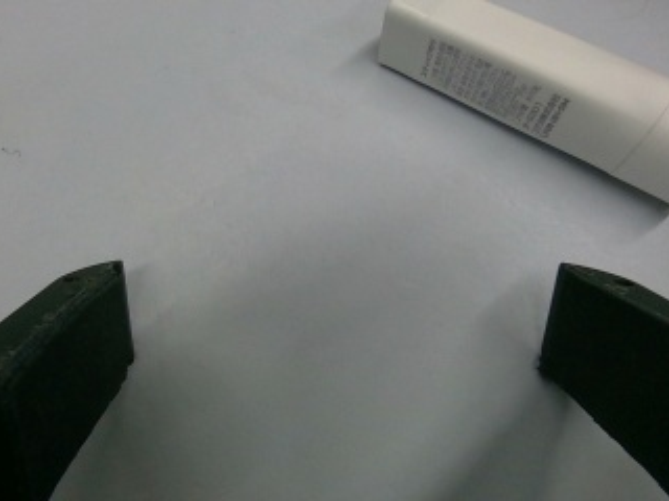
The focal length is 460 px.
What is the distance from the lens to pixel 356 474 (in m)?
0.092

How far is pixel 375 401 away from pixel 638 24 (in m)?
0.152

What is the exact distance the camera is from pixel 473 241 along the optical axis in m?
0.117

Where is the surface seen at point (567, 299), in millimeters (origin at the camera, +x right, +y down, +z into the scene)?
(41, 9, 84)

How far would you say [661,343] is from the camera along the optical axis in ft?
0.221

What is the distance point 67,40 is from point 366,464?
152mm

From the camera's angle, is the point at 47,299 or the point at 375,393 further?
the point at 375,393

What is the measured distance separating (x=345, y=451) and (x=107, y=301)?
0.056 meters

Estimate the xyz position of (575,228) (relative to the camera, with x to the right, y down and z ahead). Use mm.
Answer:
(61, -6, 120)

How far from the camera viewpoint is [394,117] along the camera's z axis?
132mm

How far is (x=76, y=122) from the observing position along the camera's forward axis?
0.125m

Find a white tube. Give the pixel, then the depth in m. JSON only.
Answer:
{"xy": [559, 99], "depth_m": 0.114}

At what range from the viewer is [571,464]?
0.096 m

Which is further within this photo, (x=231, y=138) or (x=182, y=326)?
(x=231, y=138)

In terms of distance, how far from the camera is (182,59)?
13.8 cm

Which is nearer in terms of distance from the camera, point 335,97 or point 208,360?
point 208,360

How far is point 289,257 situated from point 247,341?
0.075ft

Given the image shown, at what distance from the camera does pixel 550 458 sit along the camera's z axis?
0.096m
